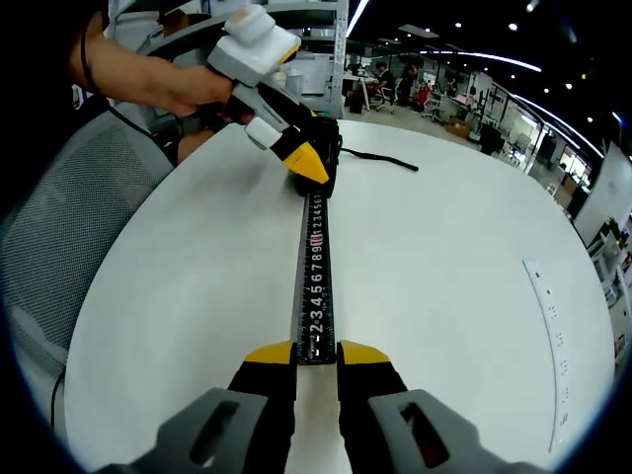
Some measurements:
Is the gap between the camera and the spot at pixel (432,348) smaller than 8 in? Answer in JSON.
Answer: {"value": true}
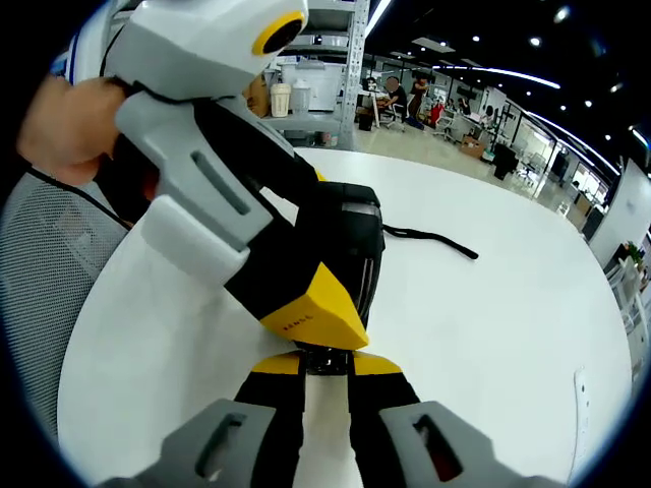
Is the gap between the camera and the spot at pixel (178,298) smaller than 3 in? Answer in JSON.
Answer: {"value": false}
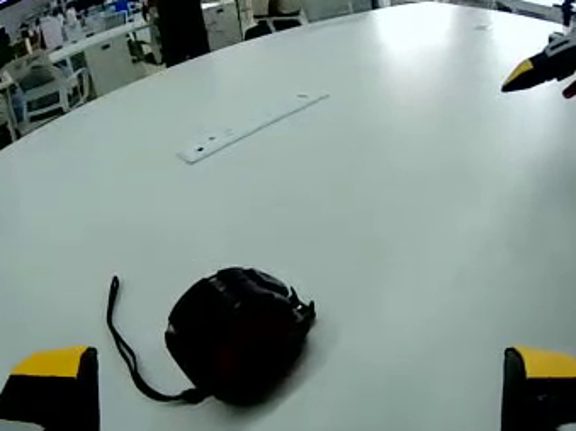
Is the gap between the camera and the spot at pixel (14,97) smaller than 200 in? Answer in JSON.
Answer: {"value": true}
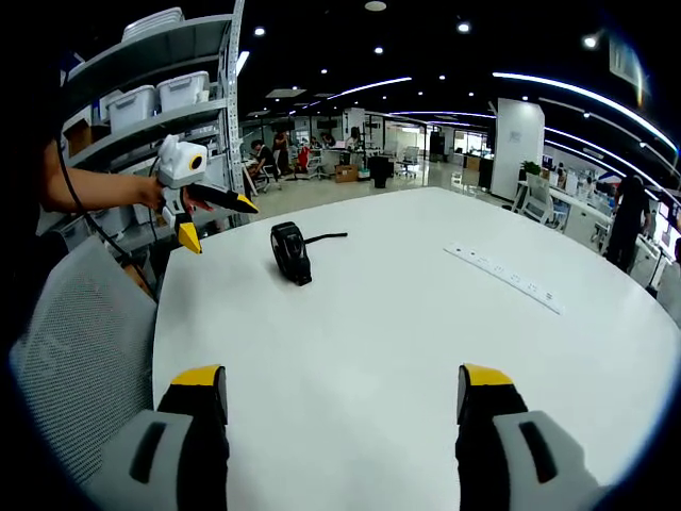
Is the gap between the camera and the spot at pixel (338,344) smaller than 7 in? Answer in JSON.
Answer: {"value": false}
